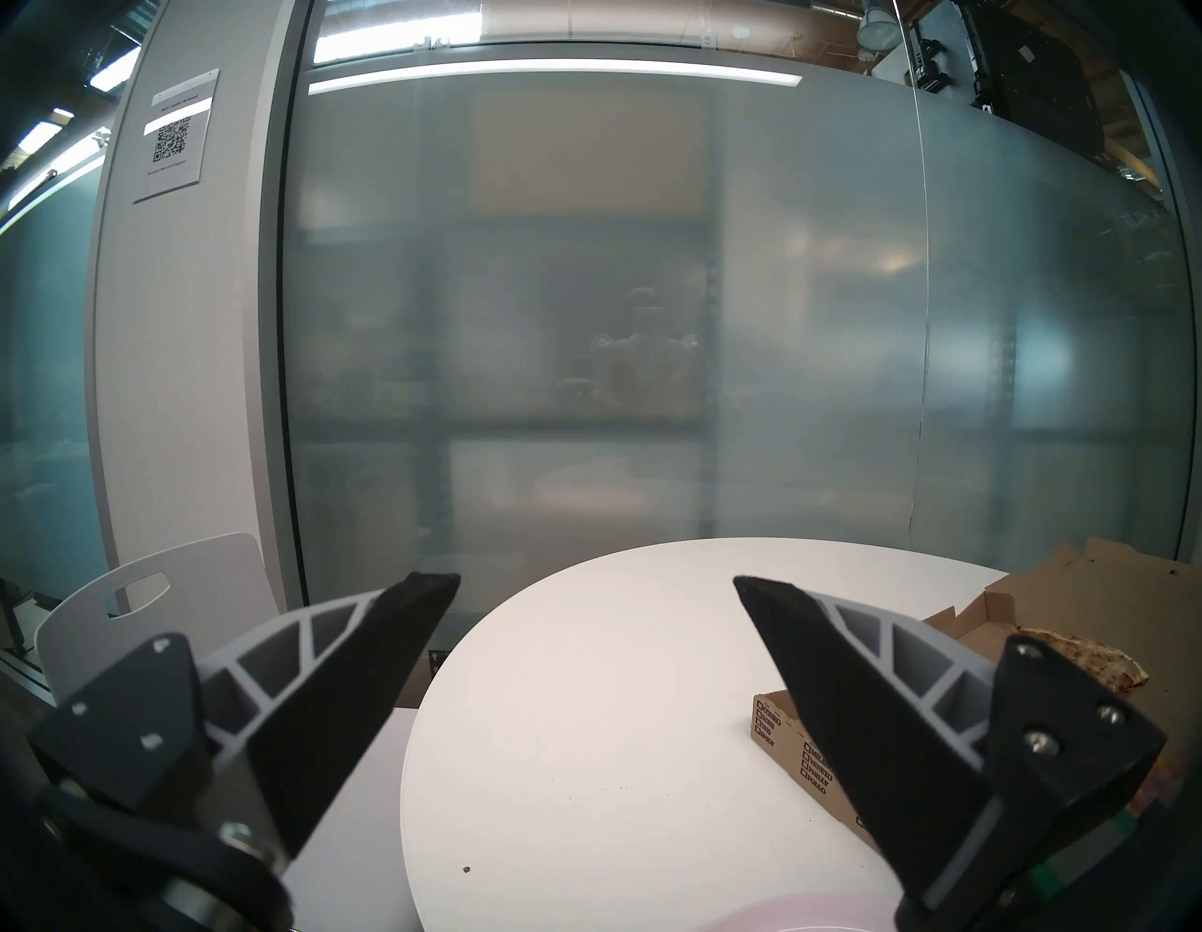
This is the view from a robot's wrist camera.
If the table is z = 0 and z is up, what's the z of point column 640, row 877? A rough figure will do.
Approximately 0 centimeters
